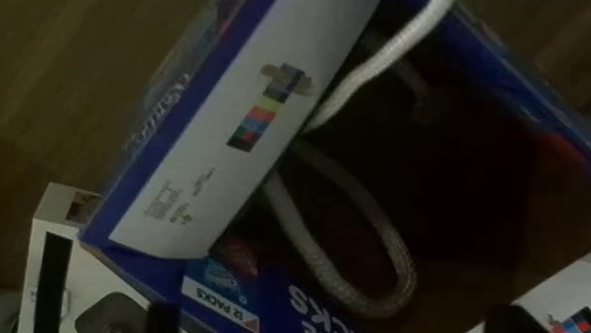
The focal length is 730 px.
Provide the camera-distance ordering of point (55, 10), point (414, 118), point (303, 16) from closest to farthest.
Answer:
point (303, 16) < point (55, 10) < point (414, 118)

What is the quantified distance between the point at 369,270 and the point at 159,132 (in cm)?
31.2

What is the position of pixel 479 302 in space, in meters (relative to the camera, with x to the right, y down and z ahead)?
(0.110, 0.083, 0.452)

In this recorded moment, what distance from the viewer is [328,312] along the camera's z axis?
1.359 feet

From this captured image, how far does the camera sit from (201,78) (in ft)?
0.931

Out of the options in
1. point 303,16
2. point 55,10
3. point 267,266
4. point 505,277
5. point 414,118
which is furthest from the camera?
point 414,118

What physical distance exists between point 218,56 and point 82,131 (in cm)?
28.0

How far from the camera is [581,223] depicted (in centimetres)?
42.4

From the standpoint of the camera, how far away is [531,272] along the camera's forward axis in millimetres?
426

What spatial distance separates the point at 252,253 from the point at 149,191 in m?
0.100

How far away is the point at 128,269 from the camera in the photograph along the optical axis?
1.013 ft

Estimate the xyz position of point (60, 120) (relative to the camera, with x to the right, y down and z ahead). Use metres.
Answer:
(-0.173, -0.034, 0.526)

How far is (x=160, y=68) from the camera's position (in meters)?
0.515

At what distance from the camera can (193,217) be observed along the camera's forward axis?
0.322m

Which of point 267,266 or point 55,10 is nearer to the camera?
point 267,266

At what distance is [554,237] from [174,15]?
27.9 centimetres

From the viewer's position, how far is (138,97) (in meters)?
0.525

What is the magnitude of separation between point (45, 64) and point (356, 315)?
280mm

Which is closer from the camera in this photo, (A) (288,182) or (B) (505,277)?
(B) (505,277)

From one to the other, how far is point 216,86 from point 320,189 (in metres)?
0.274

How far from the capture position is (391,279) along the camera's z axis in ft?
1.828

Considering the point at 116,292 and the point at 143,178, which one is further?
the point at 116,292

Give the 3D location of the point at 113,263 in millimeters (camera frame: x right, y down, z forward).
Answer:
(-79, 42, 307)
